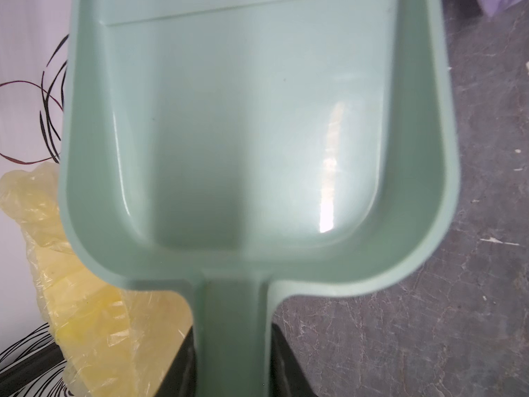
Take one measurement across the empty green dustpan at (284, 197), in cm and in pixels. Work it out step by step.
Actual span: about 13.5 cm
Endpoints: (59, 197), (457, 197)
Span in the image = 457 - 59 = 398 px
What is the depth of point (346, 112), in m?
0.099
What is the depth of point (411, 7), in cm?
8.6
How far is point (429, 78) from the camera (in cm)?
7.8
